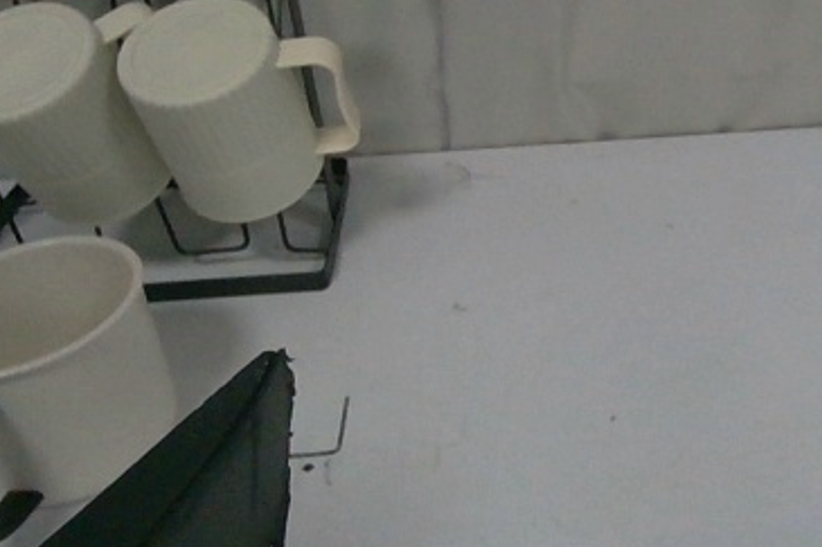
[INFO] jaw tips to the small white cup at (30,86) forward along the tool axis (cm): 30.4
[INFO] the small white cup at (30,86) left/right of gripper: left
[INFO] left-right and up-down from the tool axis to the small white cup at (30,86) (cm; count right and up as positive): (-25.4, -11.3)
